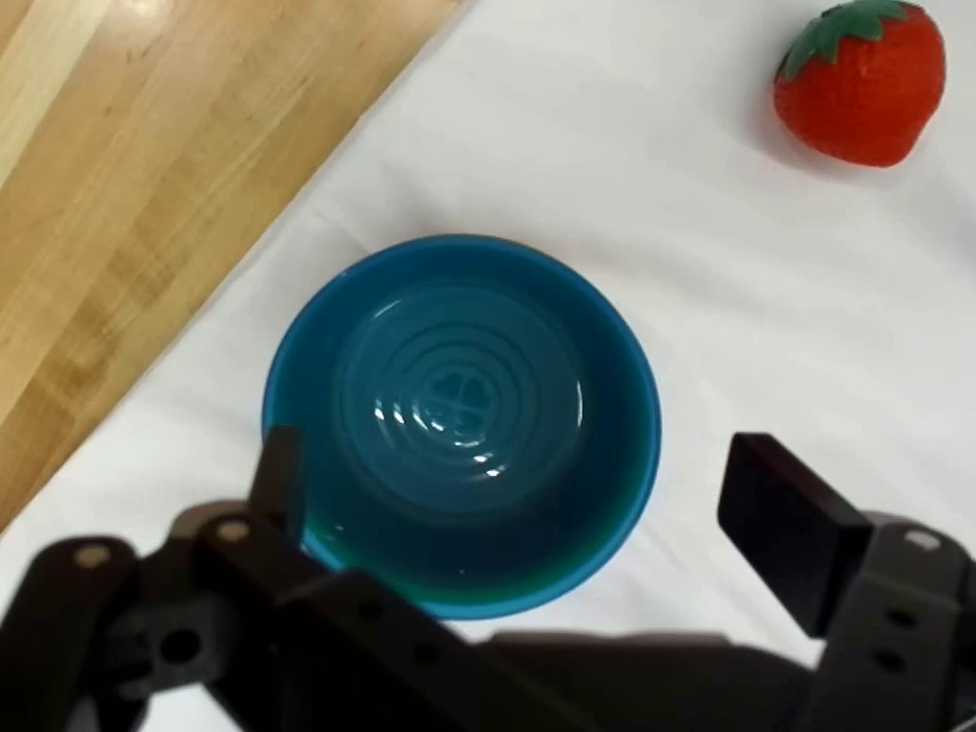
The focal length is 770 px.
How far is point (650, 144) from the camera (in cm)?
27.3
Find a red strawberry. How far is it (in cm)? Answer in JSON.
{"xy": [869, 95], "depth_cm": 22.9}
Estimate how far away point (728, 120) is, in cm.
26.8
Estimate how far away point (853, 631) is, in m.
0.088
